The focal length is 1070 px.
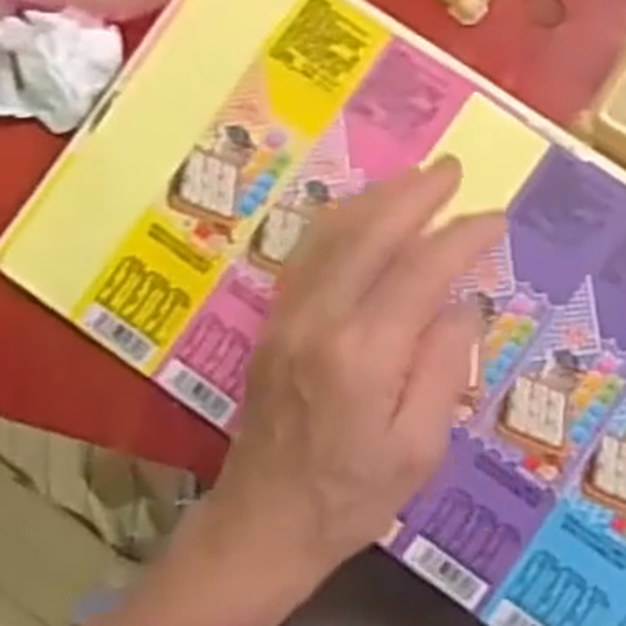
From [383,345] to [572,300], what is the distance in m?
0.118

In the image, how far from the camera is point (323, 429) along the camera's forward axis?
0.333 metres

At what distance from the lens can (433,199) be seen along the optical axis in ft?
1.223

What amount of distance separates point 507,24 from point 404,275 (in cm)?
15.0

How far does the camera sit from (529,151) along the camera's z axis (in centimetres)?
42.2

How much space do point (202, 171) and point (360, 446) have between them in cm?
16.2

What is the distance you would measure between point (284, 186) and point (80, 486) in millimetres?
487

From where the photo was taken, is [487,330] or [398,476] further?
[487,330]

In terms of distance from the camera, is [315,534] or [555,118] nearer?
[315,534]

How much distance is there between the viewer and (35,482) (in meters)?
0.890

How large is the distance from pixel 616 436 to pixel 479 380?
0.188 ft

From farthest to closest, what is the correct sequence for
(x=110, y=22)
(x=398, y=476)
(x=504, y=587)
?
(x=110, y=22) → (x=504, y=587) → (x=398, y=476)

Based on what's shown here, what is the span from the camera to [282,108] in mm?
441

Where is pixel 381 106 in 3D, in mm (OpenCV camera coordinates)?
(28, -84, 434)

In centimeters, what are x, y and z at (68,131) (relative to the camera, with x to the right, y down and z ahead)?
(-10.2, -7.6, 45.7)

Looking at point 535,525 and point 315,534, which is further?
point 535,525

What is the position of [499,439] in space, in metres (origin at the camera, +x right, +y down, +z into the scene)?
(0.073, 0.050, 0.413)

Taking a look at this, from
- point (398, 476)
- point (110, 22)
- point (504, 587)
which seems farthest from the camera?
point (110, 22)

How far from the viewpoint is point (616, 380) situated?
407mm

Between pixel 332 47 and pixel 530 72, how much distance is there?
0.270 feet

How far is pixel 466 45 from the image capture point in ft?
1.422

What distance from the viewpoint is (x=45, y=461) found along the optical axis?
34.68 inches

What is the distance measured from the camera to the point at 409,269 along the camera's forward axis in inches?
13.39
